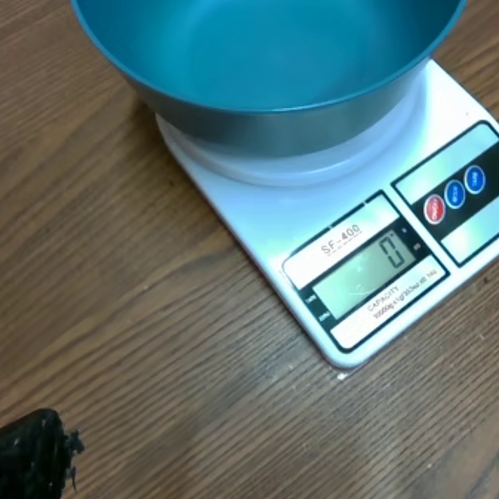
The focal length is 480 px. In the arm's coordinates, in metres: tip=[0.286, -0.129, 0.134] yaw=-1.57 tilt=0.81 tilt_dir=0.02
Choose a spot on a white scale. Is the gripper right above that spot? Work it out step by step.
White scale: at (369, 221)
Going straight down, the gripper lands at: (306, 443)
Gap right in the picture ≈ 0.031 m
Gap up in the picture ≈ 0.105 m
Picture right, in the arm's axes = (cos(yaw), sin(yaw)) = (cos(-1.57), sin(-1.57)) = (0.001, -1.000)
Picture up, in the arm's axes = (-sin(yaw), cos(yaw)) = (1.000, 0.001)
Move = gap right · picture right + gap up · picture up = 0.031 · (0.001, -1.000) + 0.105 · (1.000, 0.001) = (0.105, -0.031) m
New position = tip + move = (0.286, -0.129) + (0.105, -0.031) = (0.391, -0.160) m
Length of the move = √(0.105² + (-0.031)²) = 0.109 m
Lined up (within 0.02 m)? 0.109 ≥ 0.02, so no
